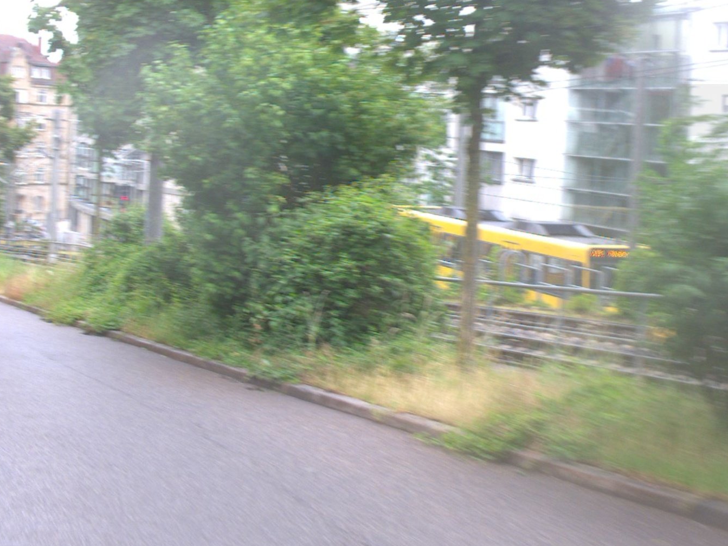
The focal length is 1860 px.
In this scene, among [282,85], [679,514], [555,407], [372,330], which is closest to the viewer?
[679,514]

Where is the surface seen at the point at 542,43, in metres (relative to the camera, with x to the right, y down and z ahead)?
(1.59, -2.02, 16.49)

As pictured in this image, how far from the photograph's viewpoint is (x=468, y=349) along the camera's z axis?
1689cm

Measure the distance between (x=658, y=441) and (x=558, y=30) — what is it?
543 centimetres

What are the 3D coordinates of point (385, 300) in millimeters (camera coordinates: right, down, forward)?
(209, 266, 18342)

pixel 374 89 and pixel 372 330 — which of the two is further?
pixel 374 89

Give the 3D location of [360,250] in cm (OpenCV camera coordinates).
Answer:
(-4, -22, 1826)

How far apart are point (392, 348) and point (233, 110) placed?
16.9 ft

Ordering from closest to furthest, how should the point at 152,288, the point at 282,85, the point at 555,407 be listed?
the point at 555,407, the point at 282,85, the point at 152,288

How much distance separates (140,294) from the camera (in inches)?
1090

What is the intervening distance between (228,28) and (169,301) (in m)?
3.91

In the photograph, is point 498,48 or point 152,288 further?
point 152,288

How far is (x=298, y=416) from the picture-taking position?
15215mm

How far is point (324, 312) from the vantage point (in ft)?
59.6

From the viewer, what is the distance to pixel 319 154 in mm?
21344

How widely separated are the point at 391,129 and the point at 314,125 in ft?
3.12

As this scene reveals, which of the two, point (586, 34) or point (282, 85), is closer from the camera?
point (586, 34)

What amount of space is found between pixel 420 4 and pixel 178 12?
9394mm

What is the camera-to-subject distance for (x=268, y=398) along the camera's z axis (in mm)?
17024

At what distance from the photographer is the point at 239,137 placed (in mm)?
21082

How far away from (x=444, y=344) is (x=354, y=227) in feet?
4.84

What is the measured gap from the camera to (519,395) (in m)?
12.9

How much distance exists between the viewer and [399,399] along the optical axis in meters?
15.3
